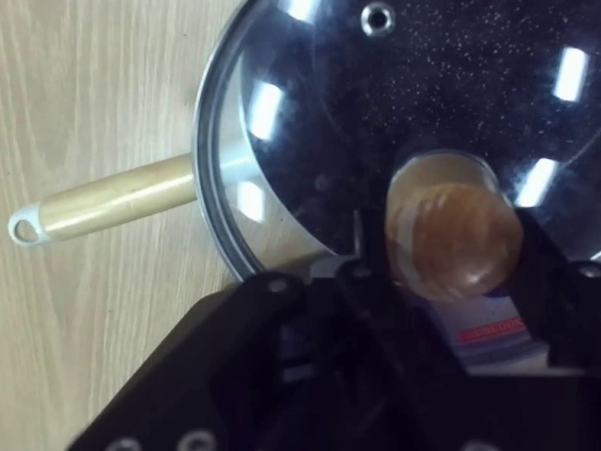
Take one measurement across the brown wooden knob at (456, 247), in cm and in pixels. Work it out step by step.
Real size ~ 3.2 cm
Edge pixels: (445, 183), (465, 298)
Size in pixels = sqrt((465 - 445)**2 + (298 - 183)**2) = 117 px
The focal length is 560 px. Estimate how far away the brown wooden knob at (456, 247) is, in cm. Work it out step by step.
Depth = focal length * real size / size in pixels = 560 * 3.2 / 117 = 15.3 cm
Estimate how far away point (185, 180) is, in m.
0.262
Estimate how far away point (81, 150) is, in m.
0.379
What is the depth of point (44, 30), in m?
0.338
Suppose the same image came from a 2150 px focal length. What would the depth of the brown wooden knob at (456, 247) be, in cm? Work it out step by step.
Depth = focal length * real size / size in pixels = 2150 * 3.2 / 117 = 58.8 cm
